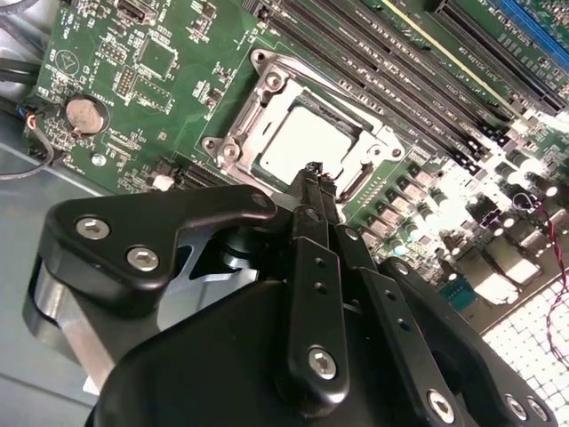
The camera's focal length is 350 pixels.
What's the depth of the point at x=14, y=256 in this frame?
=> Approx. 15.7 centimeters.
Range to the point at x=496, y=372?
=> Approx. 8.4 centimeters.
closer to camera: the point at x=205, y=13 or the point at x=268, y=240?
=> The point at x=268, y=240.
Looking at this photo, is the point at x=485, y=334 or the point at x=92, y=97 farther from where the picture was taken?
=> The point at x=485, y=334.
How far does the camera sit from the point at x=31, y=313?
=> Approx. 7.9 centimeters.
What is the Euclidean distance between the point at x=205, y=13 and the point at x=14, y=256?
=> Approx. 14.5 centimeters.
